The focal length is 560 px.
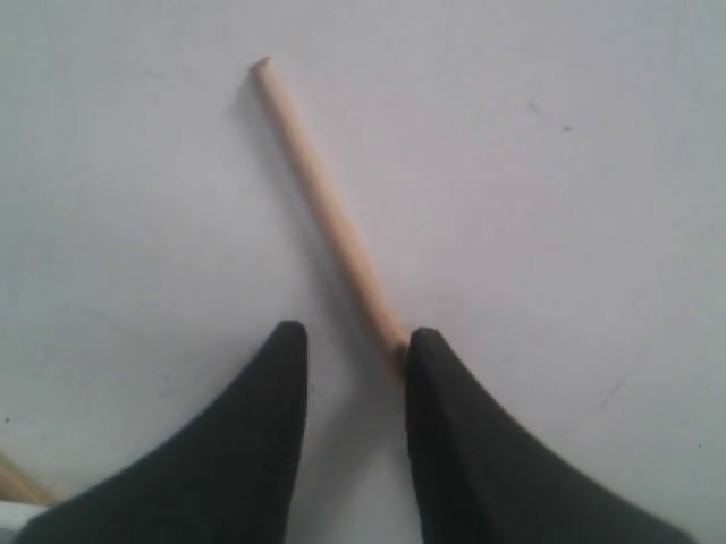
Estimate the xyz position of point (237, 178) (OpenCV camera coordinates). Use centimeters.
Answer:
(-2.5, -1.4, 11.5)

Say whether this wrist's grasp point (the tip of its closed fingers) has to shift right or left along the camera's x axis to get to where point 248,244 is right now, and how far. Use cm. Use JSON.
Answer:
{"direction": "left", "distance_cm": 2.4}

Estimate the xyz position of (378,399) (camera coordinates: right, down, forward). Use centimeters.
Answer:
(0.4, 3.8, 13.9)

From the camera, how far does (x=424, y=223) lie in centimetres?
12.6

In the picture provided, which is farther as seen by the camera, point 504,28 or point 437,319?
point 437,319

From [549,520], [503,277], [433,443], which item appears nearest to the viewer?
[549,520]

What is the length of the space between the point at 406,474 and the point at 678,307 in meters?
0.08

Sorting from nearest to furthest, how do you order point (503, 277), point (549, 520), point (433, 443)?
point (549, 520), point (433, 443), point (503, 277)

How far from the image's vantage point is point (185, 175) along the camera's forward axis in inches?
4.44

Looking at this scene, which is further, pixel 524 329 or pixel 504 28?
pixel 524 329

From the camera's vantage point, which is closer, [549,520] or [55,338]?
[549,520]

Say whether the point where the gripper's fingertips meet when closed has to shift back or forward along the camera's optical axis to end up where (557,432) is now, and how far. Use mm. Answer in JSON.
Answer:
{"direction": "forward", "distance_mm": 34}

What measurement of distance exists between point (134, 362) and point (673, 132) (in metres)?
0.13

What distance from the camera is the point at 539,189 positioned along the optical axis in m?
0.13

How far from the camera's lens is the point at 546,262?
0.445 ft

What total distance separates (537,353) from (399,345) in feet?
0.12

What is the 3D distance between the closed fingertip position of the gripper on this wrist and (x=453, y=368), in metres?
0.02

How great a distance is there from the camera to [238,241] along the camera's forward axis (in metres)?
0.12

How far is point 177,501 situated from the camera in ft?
0.22

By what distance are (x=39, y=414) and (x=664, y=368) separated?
0.512ft

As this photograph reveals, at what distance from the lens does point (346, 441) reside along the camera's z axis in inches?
5.59

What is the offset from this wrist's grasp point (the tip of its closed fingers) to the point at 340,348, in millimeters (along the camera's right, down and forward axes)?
(-4, -8, 13)

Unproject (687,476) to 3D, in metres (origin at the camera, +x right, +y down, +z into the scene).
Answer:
(0.099, 0.069, 0.170)

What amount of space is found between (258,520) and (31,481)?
6.8 cm

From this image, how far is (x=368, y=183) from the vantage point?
0.12m

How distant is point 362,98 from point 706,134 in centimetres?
8.2

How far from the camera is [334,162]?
0.12 m
